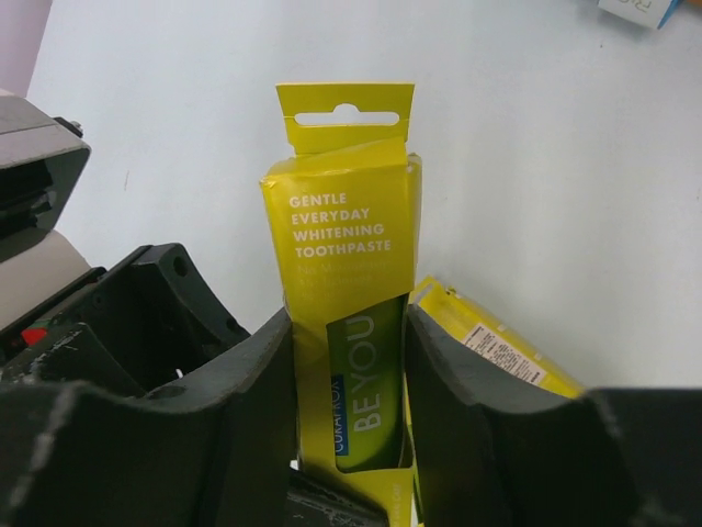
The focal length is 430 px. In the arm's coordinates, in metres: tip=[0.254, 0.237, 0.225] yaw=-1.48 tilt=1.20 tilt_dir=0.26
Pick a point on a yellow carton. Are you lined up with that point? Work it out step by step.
Yellow carton: pixel (341, 231)
Spot straight below the gripper: (352, 314)
Offset right in the picture ~ 0.014 m, ignoring height (the point only appears left of the landing spot because of the viewpoint)
Offset up in the picture ~ 0.016 m
Picture right, in the arm's axes = (cos(yaw), sin(yaw)) = (cos(-1.48), sin(-1.48)) = (0.091, -0.996)
Picture up, in the arm's axes = (-sin(yaw), cos(yaw)) = (0.996, 0.091)
Move = offset right * picture right + offset up * picture up = 0.014 * (0.091, -0.996) + 0.016 * (0.996, 0.091) = (0.017, -0.012) m
New position = tip + move = (0.254, 0.237) + (0.017, -0.012) = (0.271, 0.225) m
Distance to move = sqrt(0.017**2 + (-0.012)**2) = 0.021 m
Lined up (within 0.02 m)? 0.021 >= 0.02, so no
